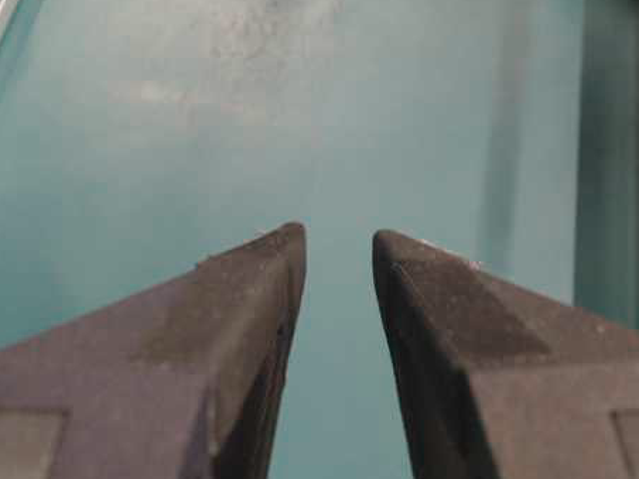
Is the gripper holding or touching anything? No, there is nothing between the gripper's fingers.
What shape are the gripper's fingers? They are angular and wedge-like, narrowing toward their tips.
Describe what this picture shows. Two brownish-grey gripper fingers reach in from the bottom over a smooth, teal surface with soft reflections and a dark strip along the right side.
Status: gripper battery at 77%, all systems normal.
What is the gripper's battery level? The gripper's battery is at 77%.
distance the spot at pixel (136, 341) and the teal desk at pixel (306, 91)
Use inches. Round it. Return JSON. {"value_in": 10}
